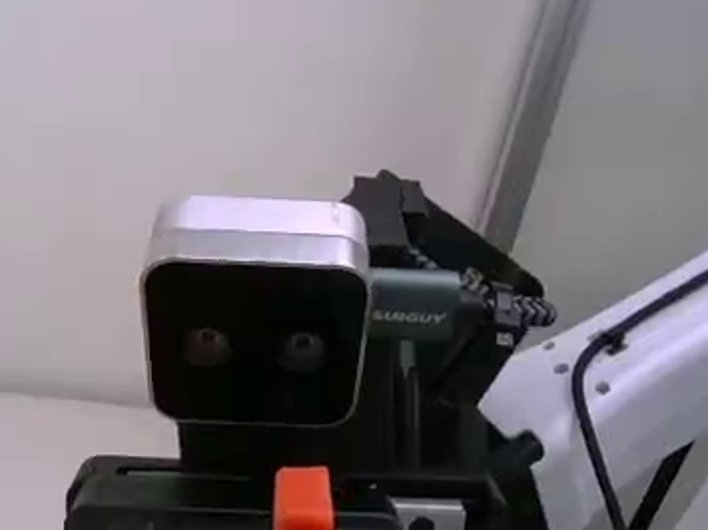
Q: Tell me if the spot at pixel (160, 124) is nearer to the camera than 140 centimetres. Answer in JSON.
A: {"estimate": true}
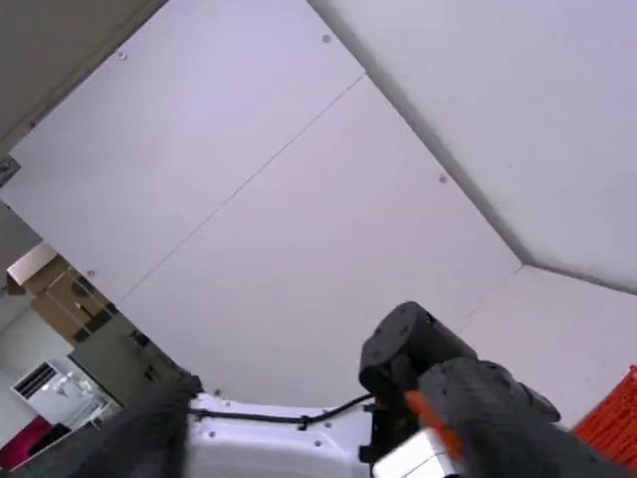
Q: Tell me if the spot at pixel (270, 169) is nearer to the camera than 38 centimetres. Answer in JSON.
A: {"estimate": false}
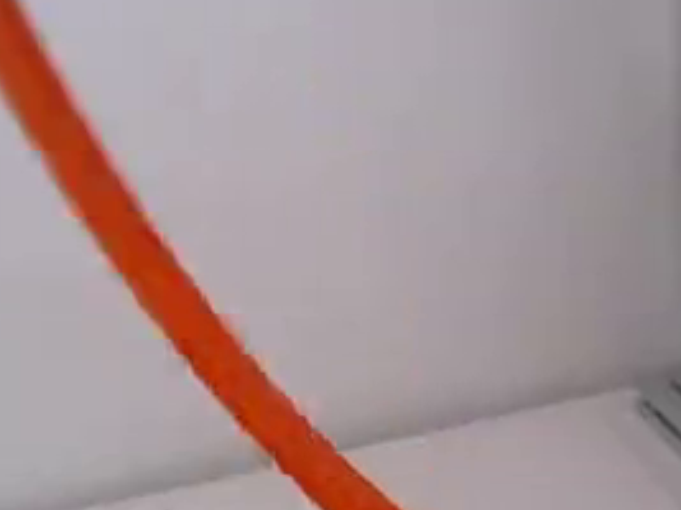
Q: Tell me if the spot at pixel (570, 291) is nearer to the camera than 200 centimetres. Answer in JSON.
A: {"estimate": true}
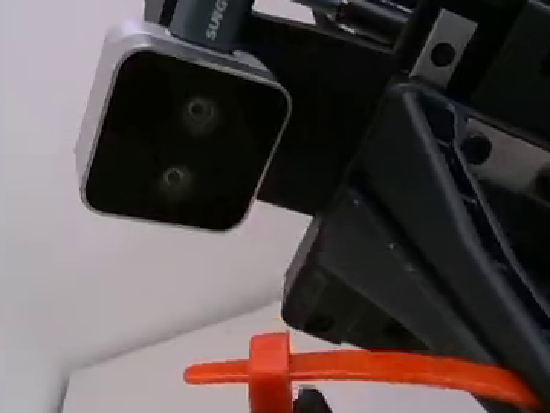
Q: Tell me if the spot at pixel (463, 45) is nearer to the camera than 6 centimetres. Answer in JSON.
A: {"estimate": false}
